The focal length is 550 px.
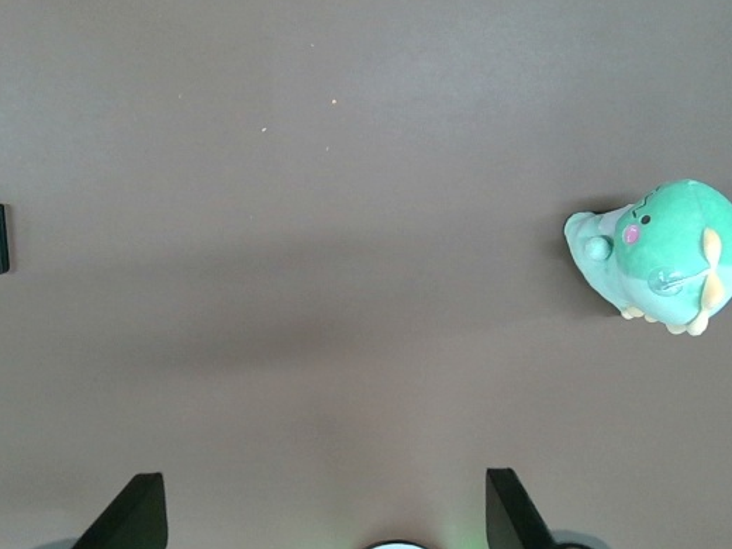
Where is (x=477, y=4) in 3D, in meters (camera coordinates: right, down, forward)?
(0.115, -0.277, 0.561)

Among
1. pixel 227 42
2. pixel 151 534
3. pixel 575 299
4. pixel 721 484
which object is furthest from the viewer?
pixel 721 484

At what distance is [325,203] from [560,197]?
10.25 inches

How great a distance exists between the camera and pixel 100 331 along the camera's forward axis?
0.66m

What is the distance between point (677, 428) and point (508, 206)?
35.0 centimetres

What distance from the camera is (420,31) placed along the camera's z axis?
1.866 ft

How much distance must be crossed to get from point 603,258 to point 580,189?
0.354 feet

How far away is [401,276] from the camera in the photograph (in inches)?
24.81

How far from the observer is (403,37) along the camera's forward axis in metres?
0.57

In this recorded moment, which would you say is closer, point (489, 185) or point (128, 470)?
point (489, 185)

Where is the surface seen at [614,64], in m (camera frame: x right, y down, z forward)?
(0.259, -0.219, 0.568)

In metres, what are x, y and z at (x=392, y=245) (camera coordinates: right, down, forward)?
(0.029, -0.033, 0.622)

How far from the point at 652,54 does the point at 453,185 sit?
0.24 meters

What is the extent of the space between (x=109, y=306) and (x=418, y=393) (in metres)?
0.39

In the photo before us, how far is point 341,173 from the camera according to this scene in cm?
60.6

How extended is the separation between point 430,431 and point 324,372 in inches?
5.95

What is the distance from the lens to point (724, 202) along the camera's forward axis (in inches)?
17.47

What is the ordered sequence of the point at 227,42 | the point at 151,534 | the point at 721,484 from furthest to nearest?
1. the point at 721,484
2. the point at 227,42
3. the point at 151,534

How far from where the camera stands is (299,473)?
69.6 cm

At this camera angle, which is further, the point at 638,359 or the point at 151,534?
the point at 638,359

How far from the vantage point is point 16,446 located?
0.71m

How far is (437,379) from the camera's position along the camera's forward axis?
658mm

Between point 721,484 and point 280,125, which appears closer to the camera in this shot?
point 280,125
